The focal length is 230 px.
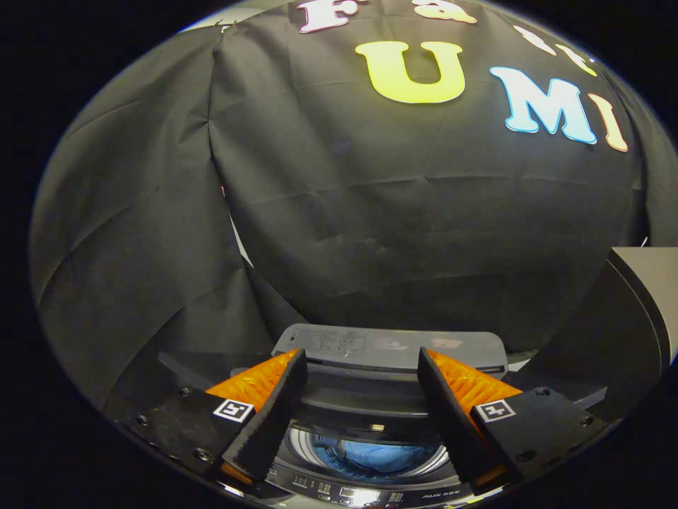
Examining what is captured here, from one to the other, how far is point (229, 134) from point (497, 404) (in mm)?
774

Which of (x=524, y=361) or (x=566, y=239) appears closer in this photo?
(x=566, y=239)

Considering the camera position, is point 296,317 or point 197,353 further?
point 296,317

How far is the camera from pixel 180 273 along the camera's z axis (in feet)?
1.75

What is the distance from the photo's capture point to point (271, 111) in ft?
1.71

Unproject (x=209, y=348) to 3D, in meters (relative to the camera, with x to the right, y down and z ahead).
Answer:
(-0.429, 0.334, 0.599)

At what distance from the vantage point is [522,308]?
28.10 inches

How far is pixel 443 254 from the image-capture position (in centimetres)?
69.5

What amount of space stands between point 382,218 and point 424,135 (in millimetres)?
315

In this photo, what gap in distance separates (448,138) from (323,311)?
0.81 meters

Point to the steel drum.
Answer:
[333, 445]

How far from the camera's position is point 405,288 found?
0.79 m

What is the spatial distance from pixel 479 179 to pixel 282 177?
0.57 m

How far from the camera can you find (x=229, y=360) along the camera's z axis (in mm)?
652

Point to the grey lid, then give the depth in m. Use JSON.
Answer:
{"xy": [390, 350], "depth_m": 0.315}

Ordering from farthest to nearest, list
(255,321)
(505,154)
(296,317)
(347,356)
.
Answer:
(296,317), (255,321), (505,154), (347,356)

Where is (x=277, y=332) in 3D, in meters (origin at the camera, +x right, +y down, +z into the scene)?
(-0.244, 0.336, 0.818)

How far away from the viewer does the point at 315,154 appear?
1.975ft

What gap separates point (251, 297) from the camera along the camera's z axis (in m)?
0.72
